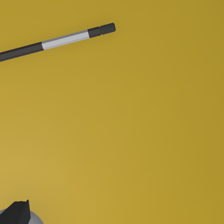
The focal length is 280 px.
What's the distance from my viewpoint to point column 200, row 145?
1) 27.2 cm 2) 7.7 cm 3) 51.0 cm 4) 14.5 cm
1) 27.2 cm

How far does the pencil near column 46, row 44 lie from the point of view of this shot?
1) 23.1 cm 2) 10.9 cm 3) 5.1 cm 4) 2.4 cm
1) 23.1 cm

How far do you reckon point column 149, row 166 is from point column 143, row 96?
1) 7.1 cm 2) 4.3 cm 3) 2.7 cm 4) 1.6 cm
1) 7.1 cm

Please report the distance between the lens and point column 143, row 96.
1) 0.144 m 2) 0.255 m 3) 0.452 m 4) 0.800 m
2) 0.255 m

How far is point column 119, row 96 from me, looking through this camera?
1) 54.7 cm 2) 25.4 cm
2) 25.4 cm

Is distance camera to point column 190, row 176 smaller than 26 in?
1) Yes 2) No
1) Yes

